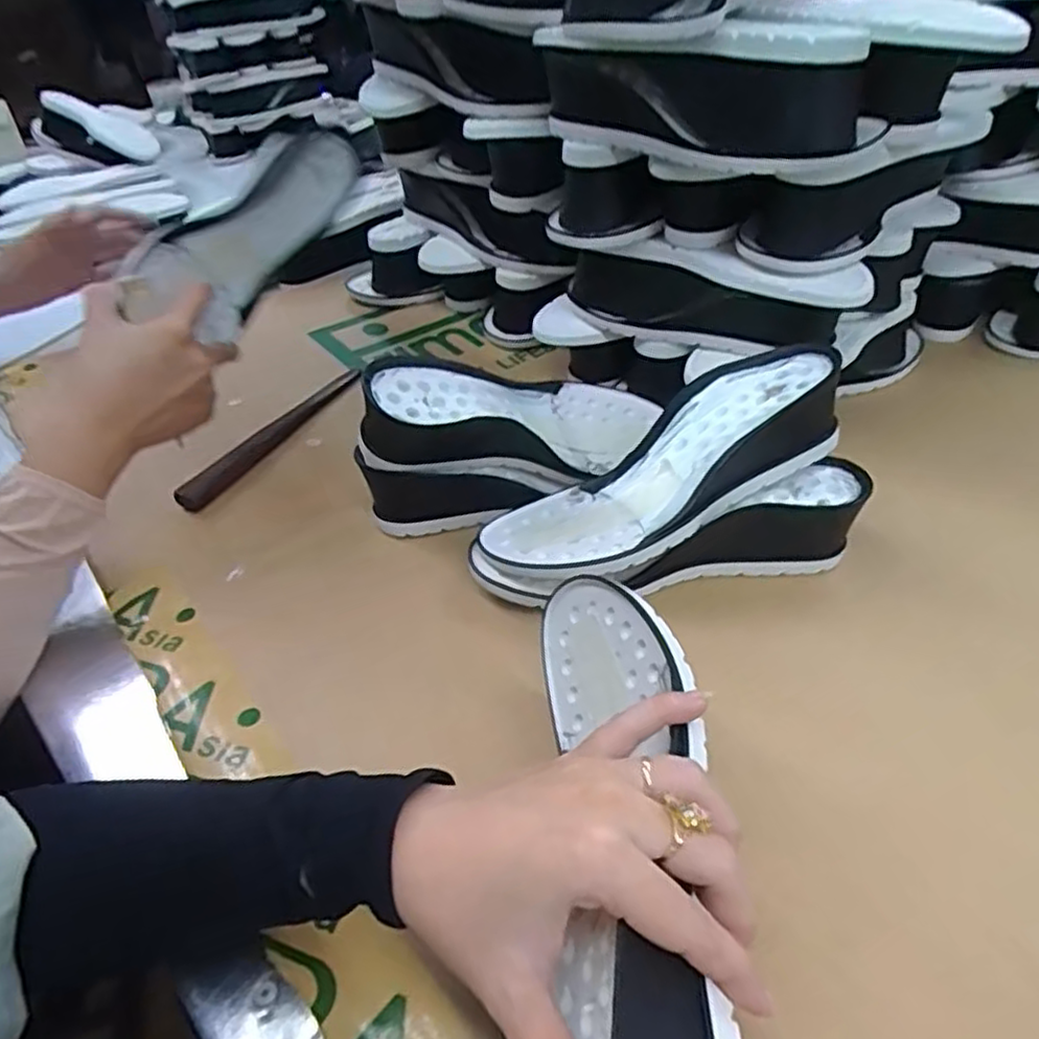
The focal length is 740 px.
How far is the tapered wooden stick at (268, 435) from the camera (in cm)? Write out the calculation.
Endpoints: (179, 506), (360, 375)
Real size: about 19.0 cm
Size in the image = sqrt((360 - 179)^2 + (506 - 375)^2) = 223 px
Depth = focal length * real size / size in the image = 740 * 19.0 / 223 = 63.0 cm
